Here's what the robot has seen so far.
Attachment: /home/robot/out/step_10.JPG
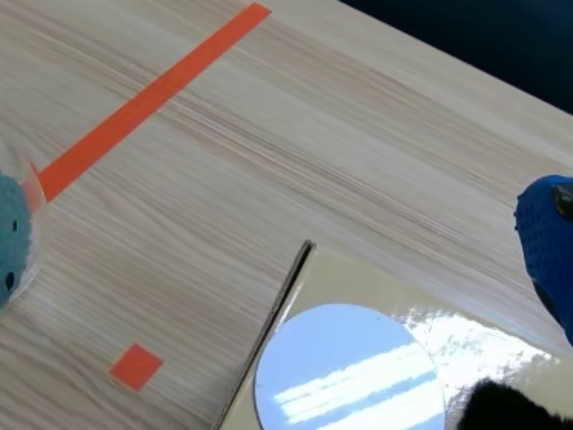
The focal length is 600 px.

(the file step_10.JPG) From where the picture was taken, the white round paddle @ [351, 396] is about 0.219 metres away.
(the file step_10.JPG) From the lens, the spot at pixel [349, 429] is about 0.212 metres away.
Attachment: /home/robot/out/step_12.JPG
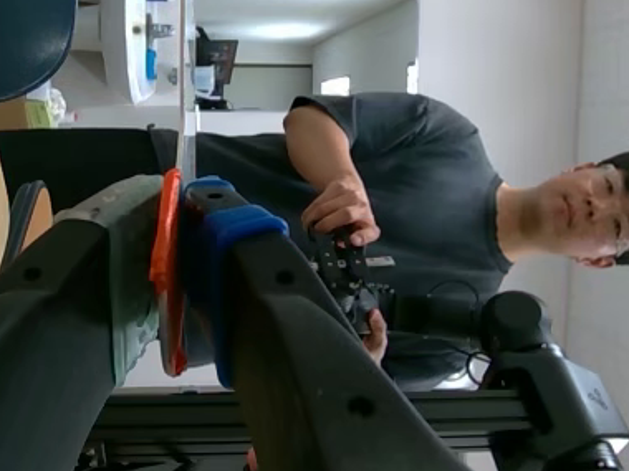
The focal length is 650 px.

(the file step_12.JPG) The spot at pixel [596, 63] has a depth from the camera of 2.748 metres.
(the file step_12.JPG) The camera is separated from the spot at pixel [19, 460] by 0.075 metres.
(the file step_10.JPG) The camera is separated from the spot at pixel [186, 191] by 0.395 metres.
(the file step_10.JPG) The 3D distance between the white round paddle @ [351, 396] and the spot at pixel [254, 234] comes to 0.179 metres.
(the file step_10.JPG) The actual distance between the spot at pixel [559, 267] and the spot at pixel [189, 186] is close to 0.318 metres.
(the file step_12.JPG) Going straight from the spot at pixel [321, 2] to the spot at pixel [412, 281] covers 2.018 metres.
